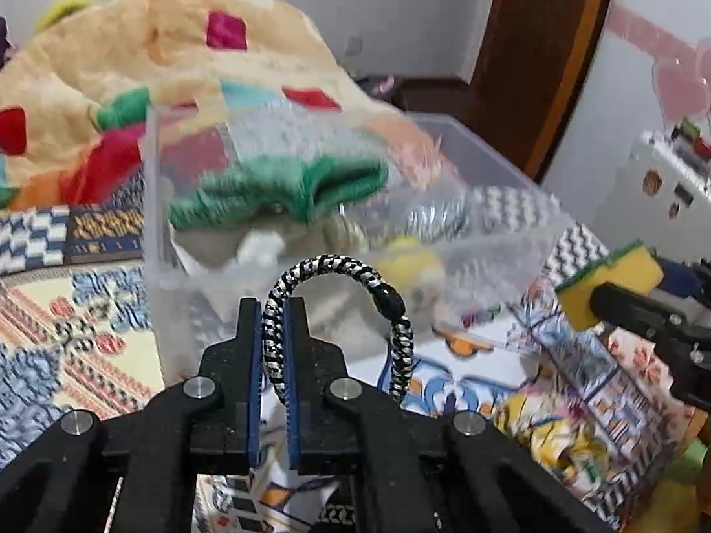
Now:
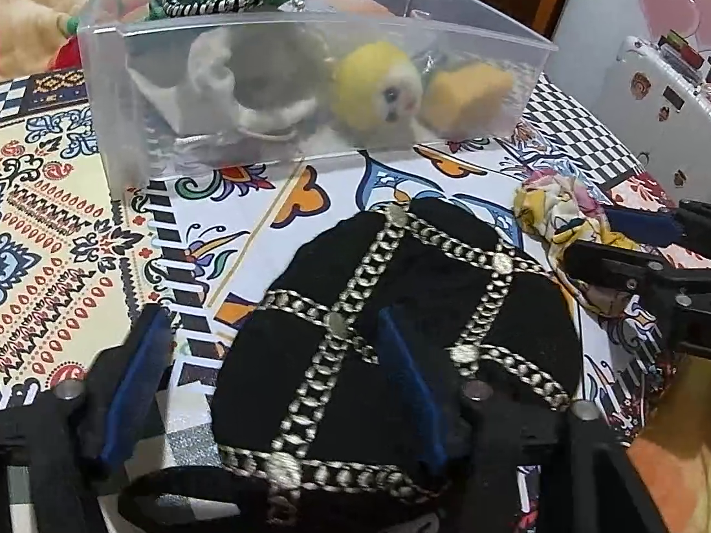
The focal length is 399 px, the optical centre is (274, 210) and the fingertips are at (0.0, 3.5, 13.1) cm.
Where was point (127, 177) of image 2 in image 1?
[178, 364]
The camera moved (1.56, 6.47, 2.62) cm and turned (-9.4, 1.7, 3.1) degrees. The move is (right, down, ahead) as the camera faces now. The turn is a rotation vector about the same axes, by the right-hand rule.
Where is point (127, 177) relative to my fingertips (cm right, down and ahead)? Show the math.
In image 1: (178, 364)
Lens distortion: too large to triangulate
Depth ≈ 16.4 cm
Right of the camera ≈ -6.4 cm
Down from the camera ≈ -1.4 cm
From the fingertips = (right, down, depth) − fingertips = (-6.4, -1.4, 16.4) − (0.0, 3.5, 13.1) = (-6.4, -4.9, 3.3) cm
If I closed now, would that point be between the fingertips? no
